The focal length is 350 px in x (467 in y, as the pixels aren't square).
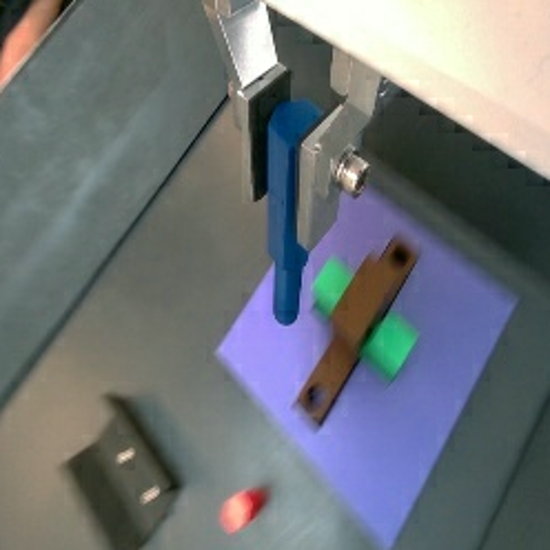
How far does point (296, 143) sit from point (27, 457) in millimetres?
532

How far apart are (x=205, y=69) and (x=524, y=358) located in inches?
20.92

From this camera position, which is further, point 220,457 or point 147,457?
point 220,457

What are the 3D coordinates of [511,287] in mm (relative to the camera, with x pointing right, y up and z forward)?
(283, -11, 414)

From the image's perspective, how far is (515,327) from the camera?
402 millimetres

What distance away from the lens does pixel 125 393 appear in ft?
1.522

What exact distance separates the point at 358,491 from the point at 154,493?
0.242 meters

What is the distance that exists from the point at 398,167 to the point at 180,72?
0.347 metres

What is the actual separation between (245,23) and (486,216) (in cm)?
39.8

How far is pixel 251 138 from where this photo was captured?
13.5 cm

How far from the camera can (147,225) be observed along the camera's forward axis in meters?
0.532

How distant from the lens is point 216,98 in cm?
56.3

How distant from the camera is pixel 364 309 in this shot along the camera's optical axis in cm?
30.5

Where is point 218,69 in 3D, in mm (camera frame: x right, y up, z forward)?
(-92, 251, 560)

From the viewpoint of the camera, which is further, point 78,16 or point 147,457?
point 78,16

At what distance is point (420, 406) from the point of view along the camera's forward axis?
34.8 centimetres

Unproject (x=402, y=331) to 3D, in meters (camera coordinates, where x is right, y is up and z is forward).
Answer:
(0.117, -0.039, 0.318)

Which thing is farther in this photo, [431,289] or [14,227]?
[14,227]

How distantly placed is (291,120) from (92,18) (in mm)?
500

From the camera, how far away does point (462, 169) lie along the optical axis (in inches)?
16.11

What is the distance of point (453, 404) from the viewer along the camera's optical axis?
34.3 centimetres
